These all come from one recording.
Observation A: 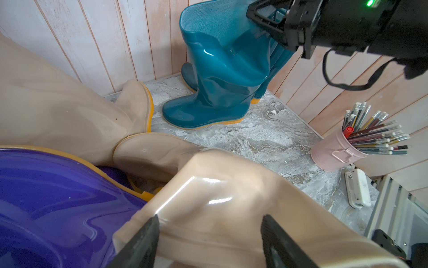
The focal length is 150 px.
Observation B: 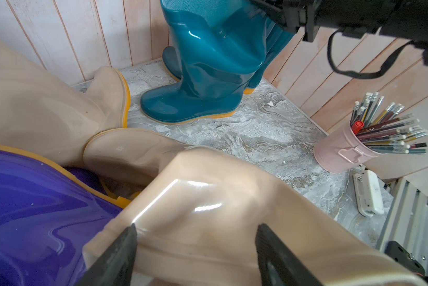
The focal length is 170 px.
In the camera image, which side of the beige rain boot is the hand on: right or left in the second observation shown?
Right
